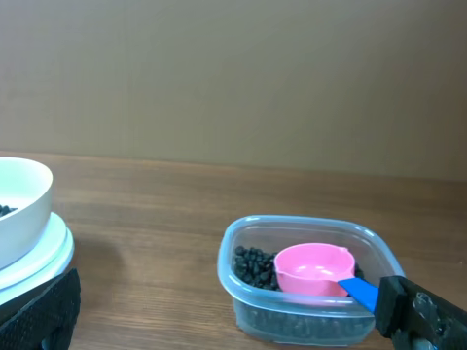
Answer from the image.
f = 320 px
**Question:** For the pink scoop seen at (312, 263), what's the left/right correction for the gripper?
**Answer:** right 8 cm

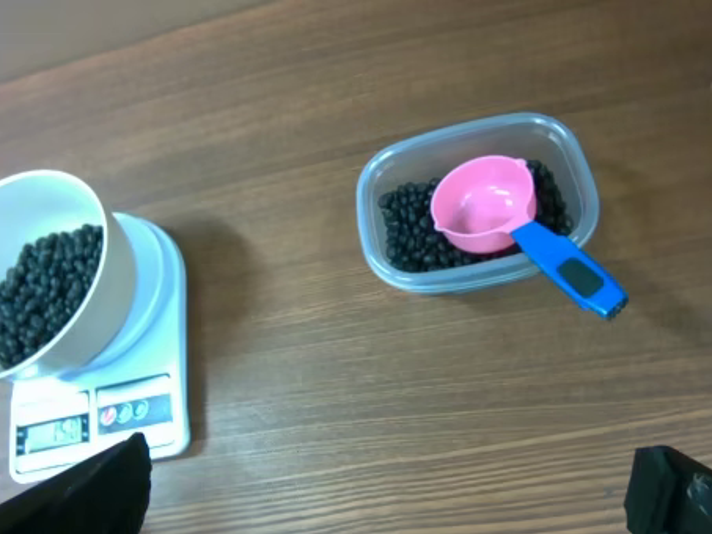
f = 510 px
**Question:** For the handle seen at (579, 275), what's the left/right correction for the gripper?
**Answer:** right 10 cm

